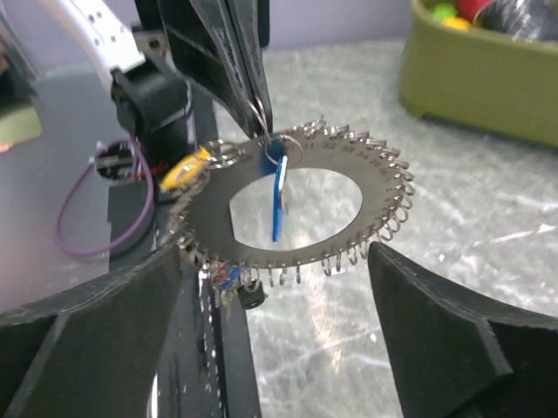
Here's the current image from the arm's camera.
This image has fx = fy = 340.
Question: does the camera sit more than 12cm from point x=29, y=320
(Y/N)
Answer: N

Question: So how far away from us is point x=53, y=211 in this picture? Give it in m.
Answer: Roughly 0.468m

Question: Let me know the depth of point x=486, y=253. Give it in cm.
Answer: Roughly 43.9cm

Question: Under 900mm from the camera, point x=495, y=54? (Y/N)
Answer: Y

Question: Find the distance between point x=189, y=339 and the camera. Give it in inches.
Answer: Roughly 14.7in

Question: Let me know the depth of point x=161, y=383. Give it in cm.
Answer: Roughly 34.6cm

